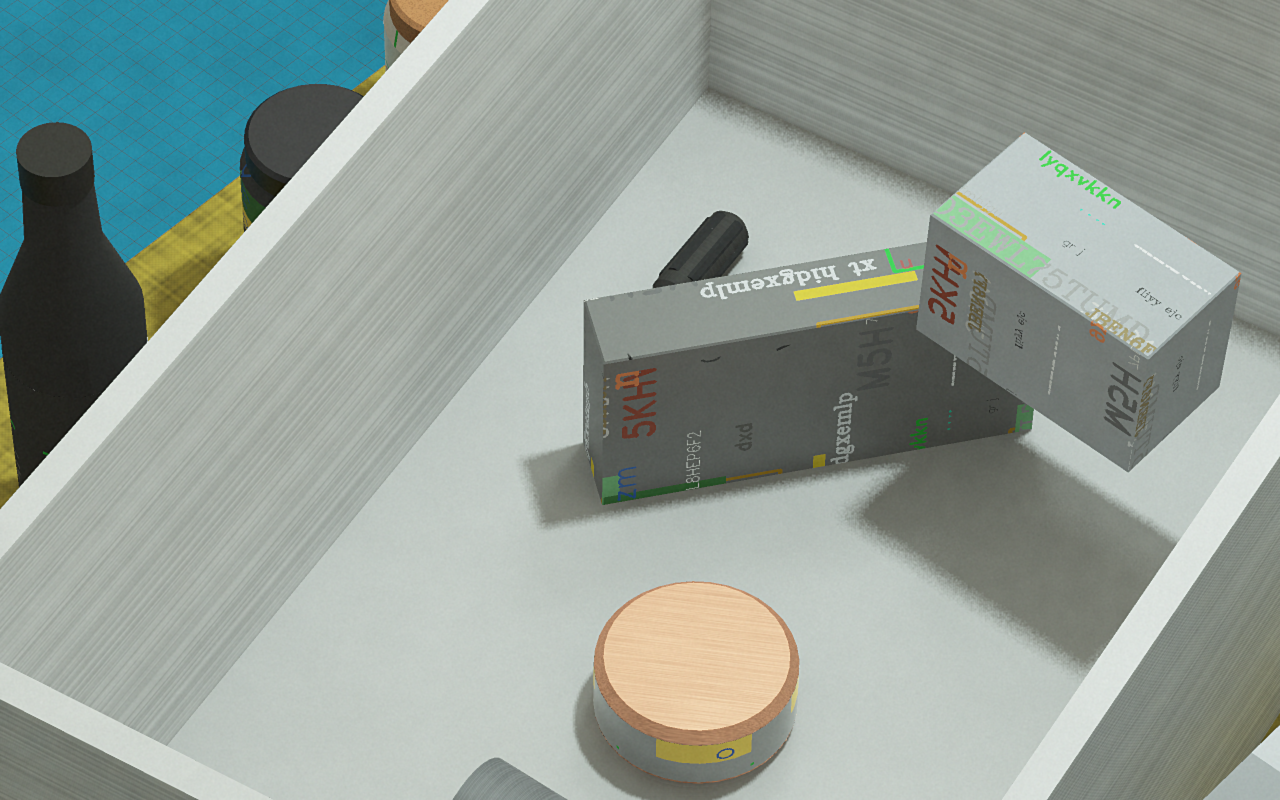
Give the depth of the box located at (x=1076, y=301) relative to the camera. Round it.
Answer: I'd say 2.1 m.
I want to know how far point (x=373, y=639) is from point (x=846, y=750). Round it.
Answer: The distance is about 0.2 m.
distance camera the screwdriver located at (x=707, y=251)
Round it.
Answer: Around 2.3 m.
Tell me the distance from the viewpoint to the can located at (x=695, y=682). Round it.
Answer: The camera is 2.1 m from the can located at (x=695, y=682).
